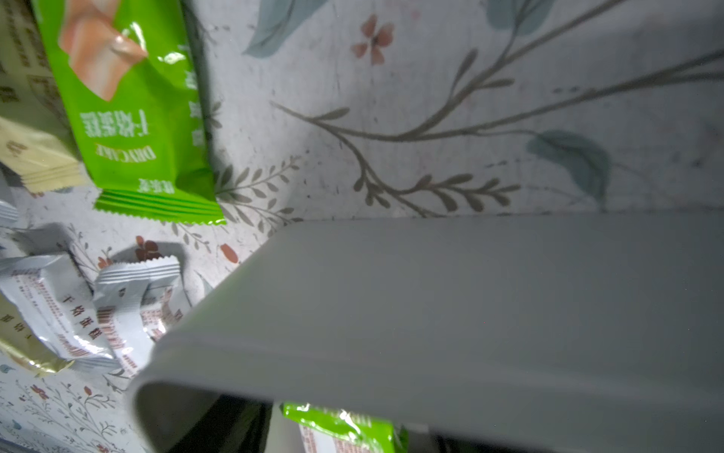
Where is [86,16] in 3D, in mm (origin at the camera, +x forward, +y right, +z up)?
(72, -75, 54)

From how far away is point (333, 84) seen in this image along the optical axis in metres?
0.076

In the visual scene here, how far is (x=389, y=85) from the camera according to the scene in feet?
0.237

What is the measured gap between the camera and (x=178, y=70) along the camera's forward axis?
0.253 feet

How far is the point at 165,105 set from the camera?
0.078 metres

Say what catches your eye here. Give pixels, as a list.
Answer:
- box wall (470, 313)

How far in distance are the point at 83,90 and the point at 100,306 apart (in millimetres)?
91

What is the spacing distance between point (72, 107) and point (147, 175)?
0.032m

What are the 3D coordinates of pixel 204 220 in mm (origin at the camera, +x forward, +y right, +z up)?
(95, -55, 0)

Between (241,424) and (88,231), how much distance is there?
13.4 centimetres

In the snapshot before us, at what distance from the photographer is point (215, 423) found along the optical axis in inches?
2.43

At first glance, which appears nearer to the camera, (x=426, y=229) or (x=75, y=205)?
(x=426, y=229)

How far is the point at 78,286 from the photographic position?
0.144 metres

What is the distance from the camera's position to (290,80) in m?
0.079

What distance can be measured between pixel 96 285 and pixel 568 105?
20.1cm

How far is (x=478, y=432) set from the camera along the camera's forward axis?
0.102ft

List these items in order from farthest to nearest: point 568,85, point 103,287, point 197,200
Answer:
point 103,287, point 197,200, point 568,85

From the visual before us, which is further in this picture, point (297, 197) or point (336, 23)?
point (297, 197)
